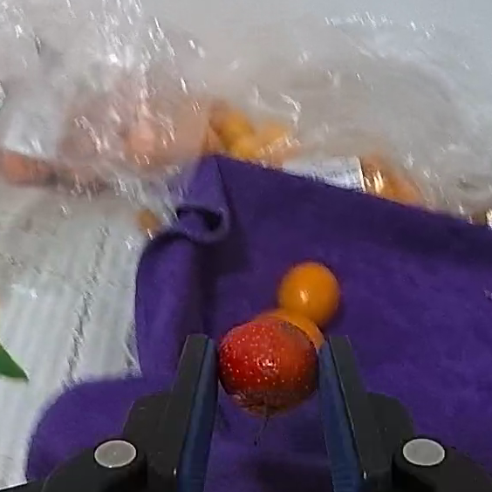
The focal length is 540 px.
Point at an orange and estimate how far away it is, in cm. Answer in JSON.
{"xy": [310, 292], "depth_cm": 26.5}
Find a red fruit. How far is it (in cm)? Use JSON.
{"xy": [267, 363], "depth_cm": 11.0}
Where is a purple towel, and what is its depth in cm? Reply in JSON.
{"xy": [441, 316], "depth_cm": 31.9}
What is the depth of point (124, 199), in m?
0.326
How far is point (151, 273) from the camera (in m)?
0.240
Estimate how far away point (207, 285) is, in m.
0.269
